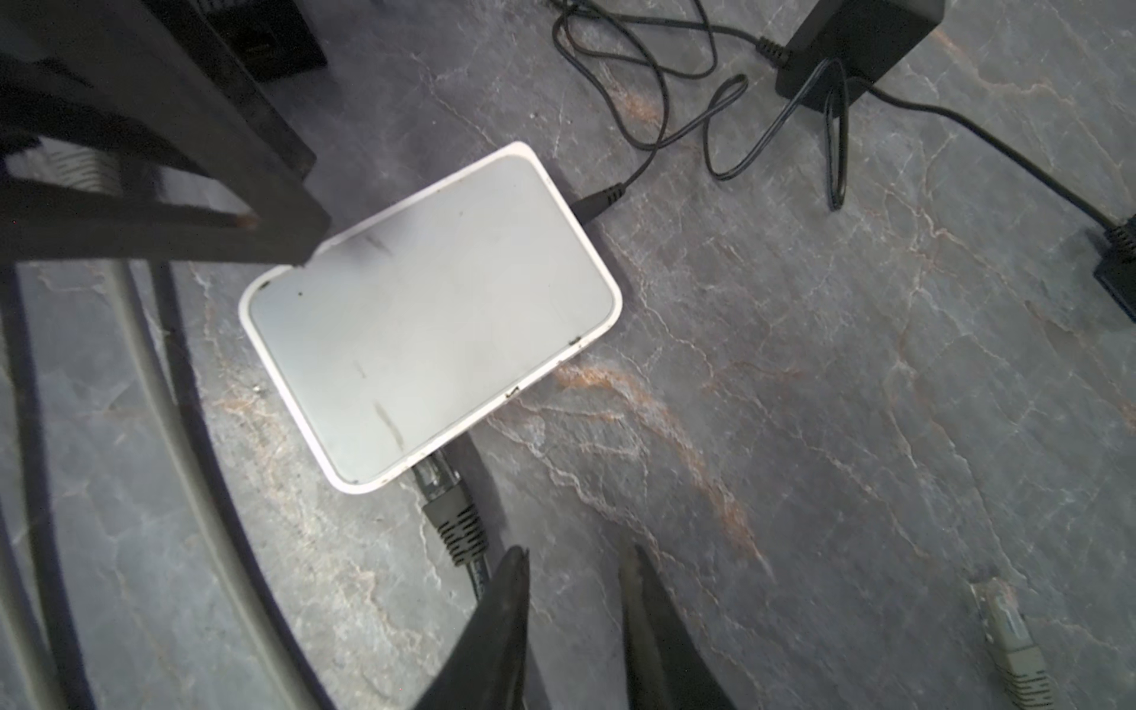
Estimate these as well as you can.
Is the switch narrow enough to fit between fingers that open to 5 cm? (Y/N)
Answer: N
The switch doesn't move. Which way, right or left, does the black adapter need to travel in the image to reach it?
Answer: left
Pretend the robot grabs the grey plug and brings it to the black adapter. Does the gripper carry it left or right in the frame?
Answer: right
